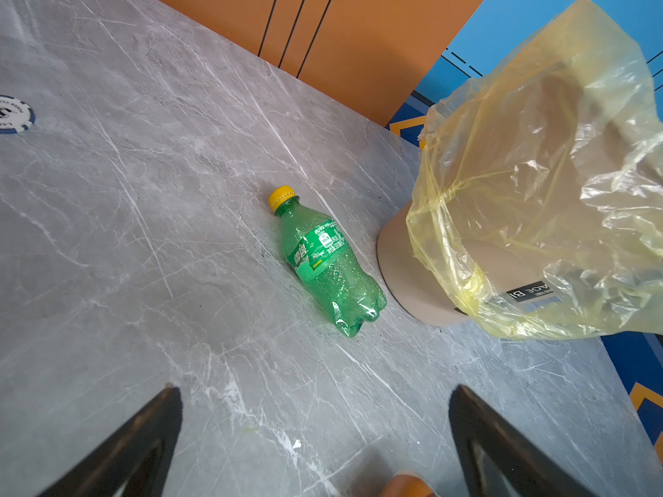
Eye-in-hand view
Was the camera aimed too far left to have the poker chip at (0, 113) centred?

no

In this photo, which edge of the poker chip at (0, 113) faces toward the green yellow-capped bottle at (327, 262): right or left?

right

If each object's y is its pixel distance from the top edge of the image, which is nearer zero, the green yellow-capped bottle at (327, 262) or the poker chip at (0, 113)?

the poker chip

